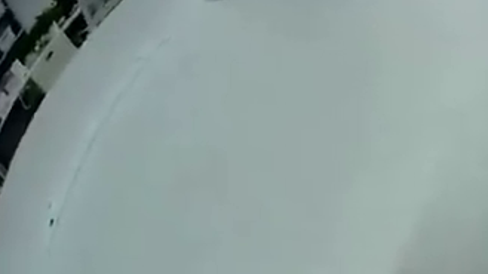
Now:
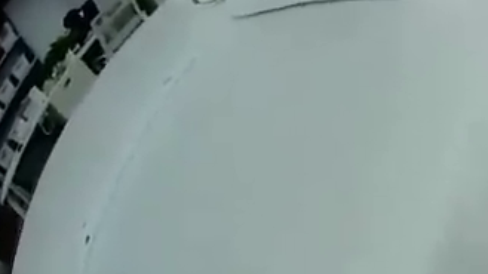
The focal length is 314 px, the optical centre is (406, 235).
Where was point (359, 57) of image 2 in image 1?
[328, 43]
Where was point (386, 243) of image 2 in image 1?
[339, 239]
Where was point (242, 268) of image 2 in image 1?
[198, 259]
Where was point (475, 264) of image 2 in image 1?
[429, 264]
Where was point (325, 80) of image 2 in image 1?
[291, 66]
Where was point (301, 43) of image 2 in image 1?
[272, 27]
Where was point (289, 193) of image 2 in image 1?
[247, 183]
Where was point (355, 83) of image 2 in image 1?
[320, 71]
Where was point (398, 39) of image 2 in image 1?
[369, 26]
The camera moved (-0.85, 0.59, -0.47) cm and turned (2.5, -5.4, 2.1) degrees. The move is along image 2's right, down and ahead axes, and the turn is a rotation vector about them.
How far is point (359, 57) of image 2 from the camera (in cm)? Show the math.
Same point in image 1: (328, 43)
Lens distortion: too large to triangulate
Depth by eye: about 23.0 cm
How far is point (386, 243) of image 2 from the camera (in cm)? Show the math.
Same point in image 1: (339, 239)
Lens distortion: small
Corrected for the turn = (339, 239) rotated by (-2.5, 5.4, -2.1) degrees = (370, 254)
Parallax in x = 370 - 386 = -16 px
Pixels from centre = 370 - 406 = -36 px
Depth = (focal length * move right - pixels from centre * move ahead) / parallax = (314 * (-0.85) - (-36) * (-0.47)) / (-16) = (-266.9 - 16.92) / (-16) = -283.82 / (-16) = 17.7 cm
